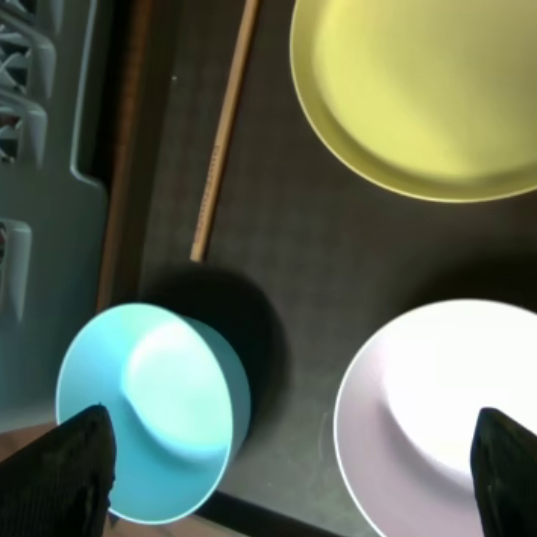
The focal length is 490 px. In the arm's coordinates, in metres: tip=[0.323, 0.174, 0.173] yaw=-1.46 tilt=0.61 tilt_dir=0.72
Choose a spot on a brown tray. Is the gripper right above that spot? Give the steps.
Brown tray: at (337, 252)
Going straight down, the gripper lands at: (412, 359)
Error right in the picture ≈ -0.042 m
Error up in the picture ≈ 0.057 m
Picture right, in the arm's axes = (cos(yaw), sin(yaw)) = (cos(-1.46), sin(-1.46)) = (0.111, -0.994)
Picture up, in the arm's axes = (-sin(yaw), cos(yaw)) = (0.994, 0.111)
Move = error right × picture right + error up × picture up = -0.042 × (0.111, -0.994) + 0.057 × (0.994, 0.111) = (0.052, 0.048) m
Target = tip + move = (0.323, 0.174) + (0.052, 0.048) = (0.375, 0.222) m
Distance to move = √(0.052² + 0.048²) = 0.071 m
Lined up (within 0.02 m)? 0.071 ≥ 0.02, so no
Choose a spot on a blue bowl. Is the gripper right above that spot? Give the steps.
Blue bowl: at (150, 364)
Going straight down, the gripper lands at: (412, 359)
Error right in the picture ≈ -0.164 m
Error up in the picture ≈ -0.012 m
Picture right, in the arm's axes = (cos(yaw), sin(yaw)) = (cos(-1.46), sin(-1.46)) = (0.111, -0.994)
Picture up, in the arm's axes = (-sin(yaw), cos(yaw)) = (0.994, 0.111)
Move = error right × picture right + error up × picture up = -0.164 × (0.111, -0.994) + (-0.012) × (0.994, 0.111) = (-0.030, 0.162) m
Target = tip + move = (0.323, 0.174) + (-0.030, 0.162) = (0.293, 0.336) m
Distance to move = √((-0.030)² + 0.162²) = 0.165 m
Lined up (within 0.02 m)? 0.165 ≥ 0.02, so no
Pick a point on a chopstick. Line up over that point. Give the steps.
Chopstick: at (222, 141)
Going straight down, the gripper lands at: (412, 359)
Error right in the picture ≈ -0.115 m
Error up in the picture ≈ 0.127 m
Picture right, in the arm's axes = (cos(yaw), sin(yaw)) = (cos(-1.46), sin(-1.46)) = (0.111, -0.994)
Picture up, in the arm's axes = (-sin(yaw), cos(yaw)) = (0.994, 0.111)
Move = error right × picture right + error up × picture up = -0.115 × (0.111, -0.994) + 0.127 × (0.994, 0.111) = (0.113, 0.128) m
Target = tip + move = (0.323, 0.174) + (0.113, 0.128) = (0.436, 0.302) m
Distance to move = √(0.113² + 0.128²) = 0.171 m
Lined up before moving (within 0.02 m)? 0.171 ≥ 0.02, so no
